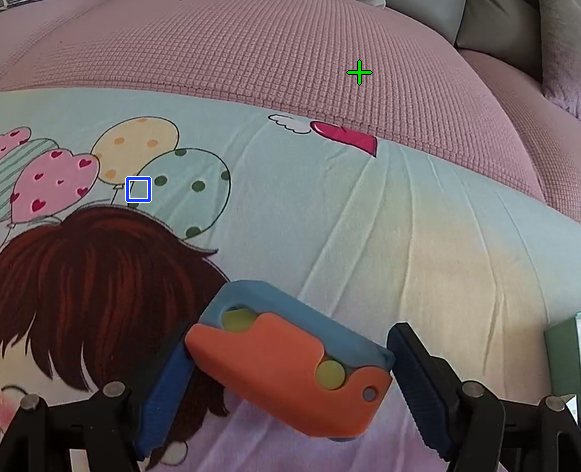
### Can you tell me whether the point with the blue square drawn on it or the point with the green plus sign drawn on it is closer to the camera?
The point with the blue square drawn on it

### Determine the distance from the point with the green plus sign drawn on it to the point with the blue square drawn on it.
24.5 centimetres

